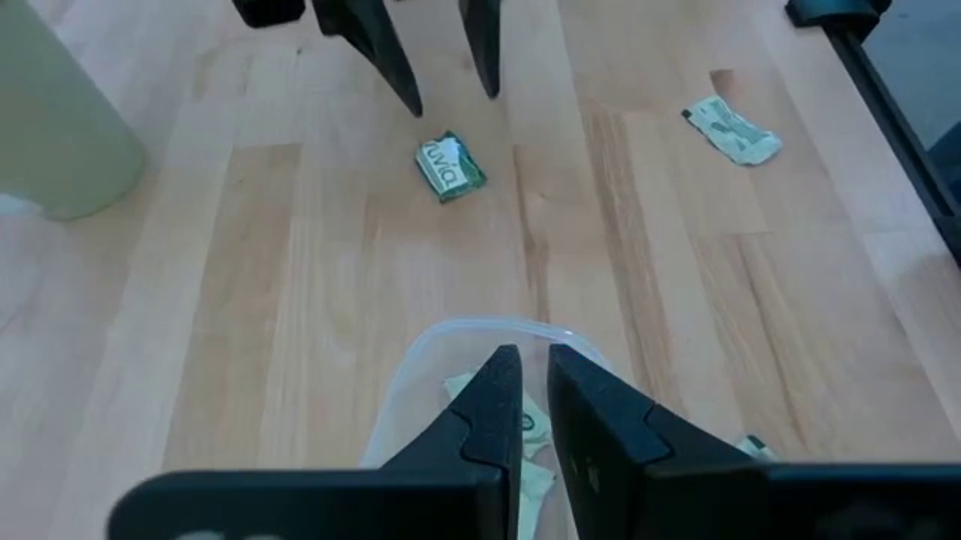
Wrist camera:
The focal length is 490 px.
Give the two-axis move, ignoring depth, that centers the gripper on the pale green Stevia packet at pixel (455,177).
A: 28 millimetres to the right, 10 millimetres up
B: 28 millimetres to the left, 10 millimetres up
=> B: 28 millimetres to the left, 10 millimetres up
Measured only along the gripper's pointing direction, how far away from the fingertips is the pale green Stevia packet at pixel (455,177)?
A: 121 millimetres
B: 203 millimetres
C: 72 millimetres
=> B: 203 millimetres
